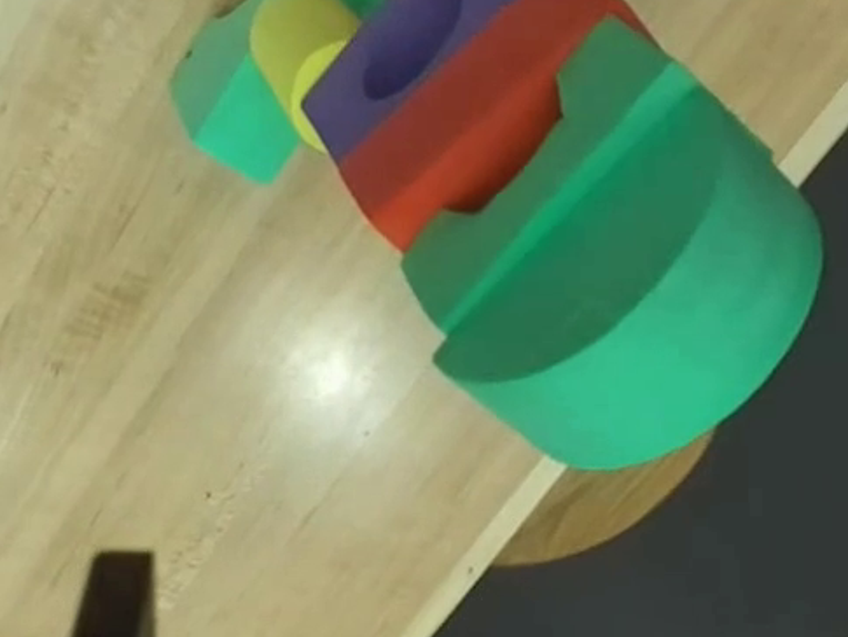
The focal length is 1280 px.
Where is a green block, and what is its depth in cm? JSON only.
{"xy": [618, 296], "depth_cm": 25.5}
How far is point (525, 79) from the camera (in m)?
0.304
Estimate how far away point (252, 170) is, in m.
0.511
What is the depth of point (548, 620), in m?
2.307
